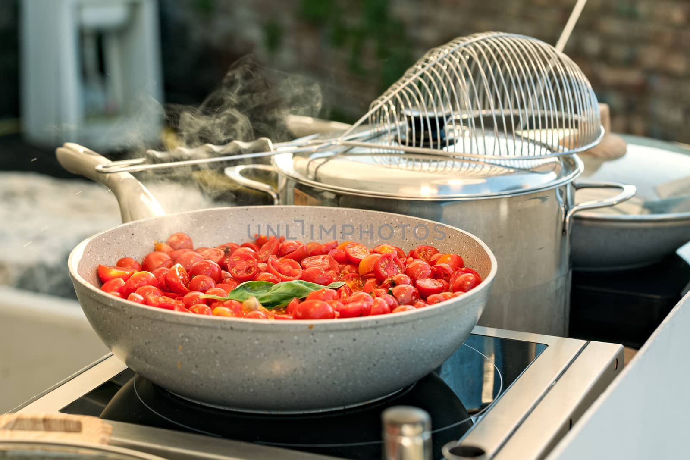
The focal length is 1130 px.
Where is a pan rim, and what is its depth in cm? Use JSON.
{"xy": [268, 322], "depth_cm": 71.6}
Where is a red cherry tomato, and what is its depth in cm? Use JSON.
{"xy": [314, 310], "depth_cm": 75.6}
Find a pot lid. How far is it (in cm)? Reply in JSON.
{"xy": [422, 172], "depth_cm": 99.7}
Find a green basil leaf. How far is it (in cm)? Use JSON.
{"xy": [273, 292], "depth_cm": 80.6}
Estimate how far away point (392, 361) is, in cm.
74.7
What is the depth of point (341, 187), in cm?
100.0
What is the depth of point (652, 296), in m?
1.16
